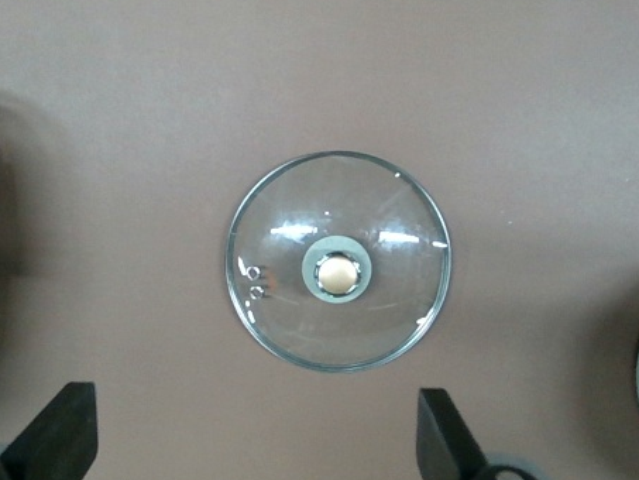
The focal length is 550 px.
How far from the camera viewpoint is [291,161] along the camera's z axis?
22.88 inches

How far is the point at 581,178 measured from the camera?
59.1cm

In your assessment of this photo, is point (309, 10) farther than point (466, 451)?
Yes

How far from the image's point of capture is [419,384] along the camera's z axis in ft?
2.024

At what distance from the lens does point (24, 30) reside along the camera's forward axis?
1.837 feet

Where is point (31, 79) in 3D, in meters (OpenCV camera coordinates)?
(-0.312, -0.174, 0.567)

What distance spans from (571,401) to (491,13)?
429mm

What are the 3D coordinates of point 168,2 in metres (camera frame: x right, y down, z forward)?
(-0.160, -0.253, 0.559)

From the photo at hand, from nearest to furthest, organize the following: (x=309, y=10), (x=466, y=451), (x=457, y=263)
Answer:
(x=466, y=451) < (x=309, y=10) < (x=457, y=263)

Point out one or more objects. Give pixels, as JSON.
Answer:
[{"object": "glass lid", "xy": [337, 263]}]

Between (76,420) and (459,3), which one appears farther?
(459,3)

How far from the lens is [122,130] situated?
1.890 feet

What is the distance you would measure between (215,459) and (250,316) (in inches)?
6.71

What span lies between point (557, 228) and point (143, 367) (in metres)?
0.479

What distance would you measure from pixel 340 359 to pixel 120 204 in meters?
0.296

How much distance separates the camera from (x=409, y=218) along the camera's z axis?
0.593 m

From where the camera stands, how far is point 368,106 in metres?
0.577

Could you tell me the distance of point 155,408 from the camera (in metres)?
0.617
